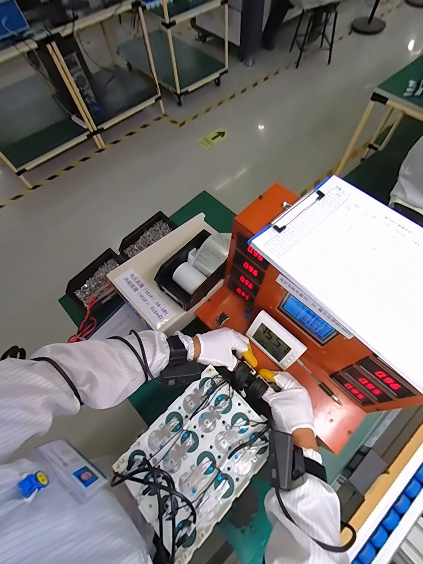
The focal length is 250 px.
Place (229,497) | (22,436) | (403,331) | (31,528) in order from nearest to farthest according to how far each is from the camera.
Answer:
1. (31,528)
2. (22,436)
3. (403,331)
4. (229,497)

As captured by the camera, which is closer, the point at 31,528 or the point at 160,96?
the point at 31,528

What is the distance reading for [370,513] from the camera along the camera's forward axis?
0.476 metres

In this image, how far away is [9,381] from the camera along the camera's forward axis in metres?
0.289

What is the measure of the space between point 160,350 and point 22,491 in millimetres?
232

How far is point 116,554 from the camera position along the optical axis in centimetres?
28.3

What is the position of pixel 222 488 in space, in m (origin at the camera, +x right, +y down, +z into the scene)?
(0.017, 0.337, 0.405)

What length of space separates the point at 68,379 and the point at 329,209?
489 mm

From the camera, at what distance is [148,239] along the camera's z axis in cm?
76.1

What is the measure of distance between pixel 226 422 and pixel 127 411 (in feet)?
3.365

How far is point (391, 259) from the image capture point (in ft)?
1.235

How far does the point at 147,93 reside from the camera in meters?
2.108

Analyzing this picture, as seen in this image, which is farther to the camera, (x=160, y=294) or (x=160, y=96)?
(x=160, y=96)

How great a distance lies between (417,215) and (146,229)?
3.501ft

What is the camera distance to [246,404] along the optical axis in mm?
460

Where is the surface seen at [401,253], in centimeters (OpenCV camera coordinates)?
(28.9, -4.4, 37.9)

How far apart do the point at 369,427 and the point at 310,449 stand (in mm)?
249

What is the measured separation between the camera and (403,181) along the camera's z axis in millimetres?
1011

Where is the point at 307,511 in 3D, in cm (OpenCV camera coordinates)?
(12.3, 29.5, 31.9)

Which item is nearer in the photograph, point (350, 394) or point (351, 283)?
point (351, 283)

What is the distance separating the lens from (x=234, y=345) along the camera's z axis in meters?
0.498

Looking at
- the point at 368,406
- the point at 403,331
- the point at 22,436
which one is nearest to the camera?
the point at 22,436

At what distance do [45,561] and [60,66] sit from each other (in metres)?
2.487
